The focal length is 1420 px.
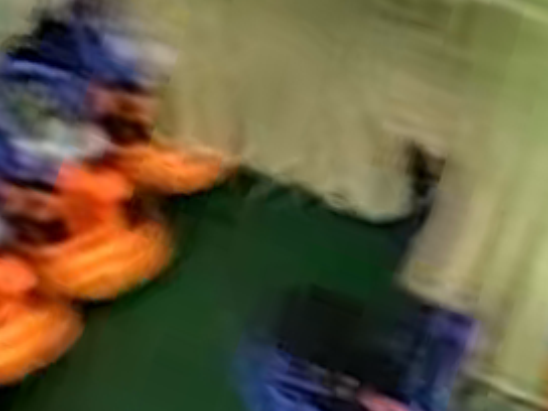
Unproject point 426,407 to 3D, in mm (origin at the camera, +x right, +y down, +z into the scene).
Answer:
(73, 97, 671)

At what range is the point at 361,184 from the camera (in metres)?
0.844

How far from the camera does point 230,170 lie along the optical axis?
0.883 meters

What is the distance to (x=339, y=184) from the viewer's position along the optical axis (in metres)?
0.854

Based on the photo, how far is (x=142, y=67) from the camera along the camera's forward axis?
0.925m

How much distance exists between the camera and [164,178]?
2.974ft

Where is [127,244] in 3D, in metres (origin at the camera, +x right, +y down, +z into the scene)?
(-0.089, 0.025, 0.895)

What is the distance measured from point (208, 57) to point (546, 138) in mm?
252

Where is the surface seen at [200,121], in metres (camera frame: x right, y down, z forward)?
(-0.045, -0.052, 0.906)

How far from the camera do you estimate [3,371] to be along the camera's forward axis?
2.766 feet

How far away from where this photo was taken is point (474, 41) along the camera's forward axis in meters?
0.727

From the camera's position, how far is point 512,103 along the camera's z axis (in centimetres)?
72.4

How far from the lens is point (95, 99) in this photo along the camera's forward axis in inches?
37.97
